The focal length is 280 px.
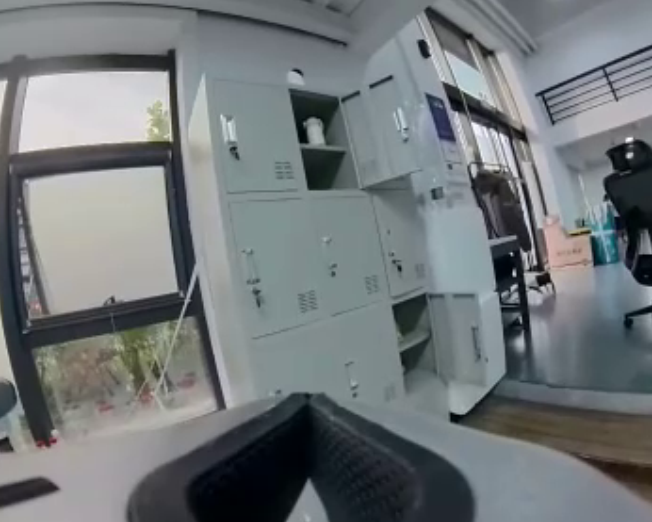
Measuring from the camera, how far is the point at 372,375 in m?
1.05

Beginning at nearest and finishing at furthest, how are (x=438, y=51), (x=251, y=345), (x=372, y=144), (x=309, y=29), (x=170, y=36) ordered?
1. (x=251, y=345)
2. (x=372, y=144)
3. (x=170, y=36)
4. (x=309, y=29)
5. (x=438, y=51)

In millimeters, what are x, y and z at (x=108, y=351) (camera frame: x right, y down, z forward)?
(-1105, 469, 1194)

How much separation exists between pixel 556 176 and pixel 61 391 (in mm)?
6956

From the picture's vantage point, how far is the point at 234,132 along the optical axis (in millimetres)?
863

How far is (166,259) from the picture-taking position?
1430 mm

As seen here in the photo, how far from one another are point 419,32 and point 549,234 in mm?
3470

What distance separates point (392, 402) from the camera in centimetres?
109.4

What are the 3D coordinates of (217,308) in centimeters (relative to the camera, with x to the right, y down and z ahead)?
(-41.9, 18.4, 105.1)

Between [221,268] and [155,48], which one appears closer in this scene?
[221,268]

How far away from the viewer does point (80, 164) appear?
3.840 feet

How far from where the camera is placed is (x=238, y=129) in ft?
2.86

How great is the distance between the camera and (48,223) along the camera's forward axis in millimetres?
1098

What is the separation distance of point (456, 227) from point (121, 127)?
6.238 feet

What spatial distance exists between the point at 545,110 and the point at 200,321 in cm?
695.1

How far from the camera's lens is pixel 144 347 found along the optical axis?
1.30 m

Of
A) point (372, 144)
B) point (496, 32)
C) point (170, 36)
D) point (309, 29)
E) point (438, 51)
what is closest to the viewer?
point (372, 144)

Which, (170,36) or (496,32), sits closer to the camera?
(170,36)

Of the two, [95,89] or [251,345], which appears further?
[95,89]

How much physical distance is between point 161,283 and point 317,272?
38.44 inches

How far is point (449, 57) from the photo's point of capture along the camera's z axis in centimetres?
336.0

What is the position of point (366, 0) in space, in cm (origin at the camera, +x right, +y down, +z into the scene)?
(31.2, -182.8, 158.9)

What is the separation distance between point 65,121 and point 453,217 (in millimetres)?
2155
